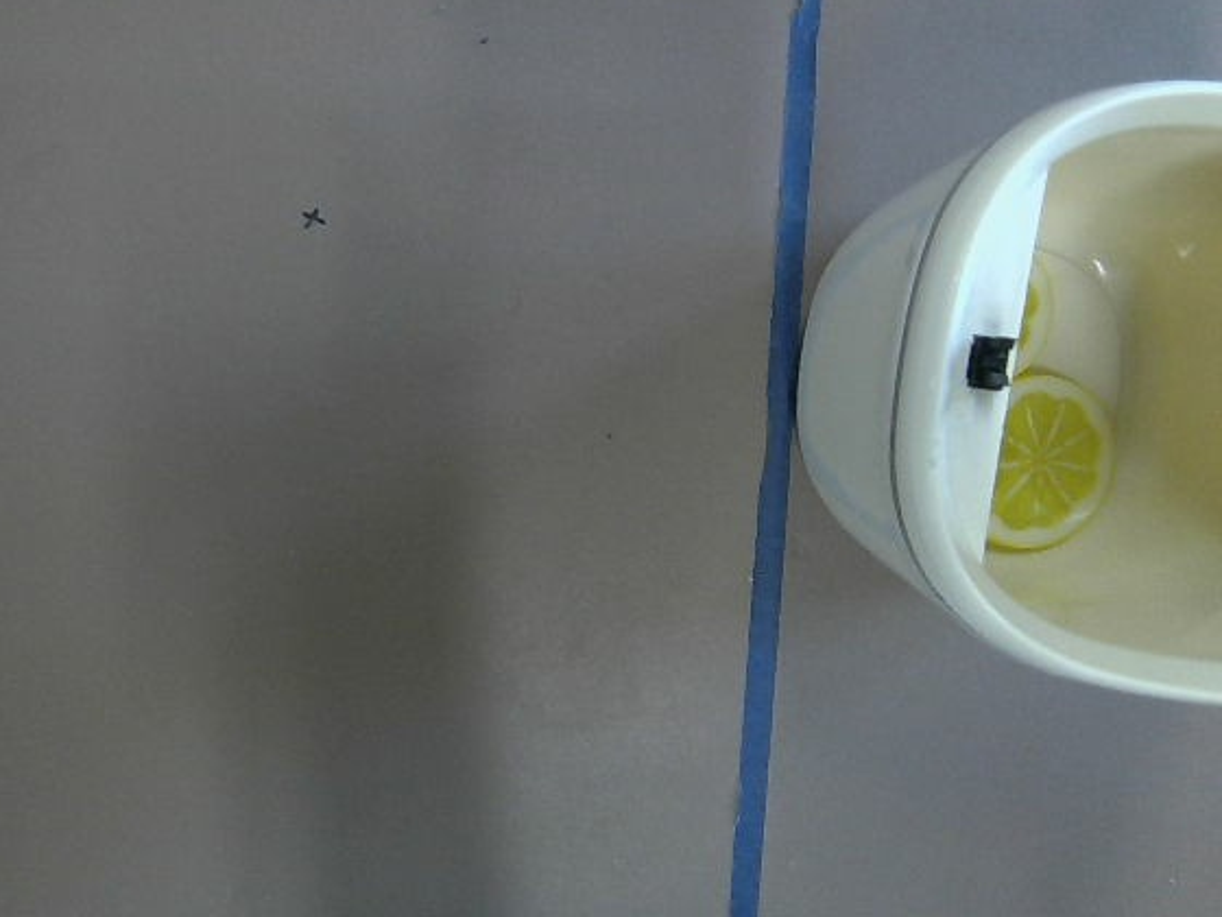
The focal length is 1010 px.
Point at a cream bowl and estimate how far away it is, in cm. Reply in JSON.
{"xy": [1048, 439], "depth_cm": 34.6}
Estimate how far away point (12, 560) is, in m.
0.361
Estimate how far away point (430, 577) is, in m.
0.359
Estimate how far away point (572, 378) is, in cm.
35.5
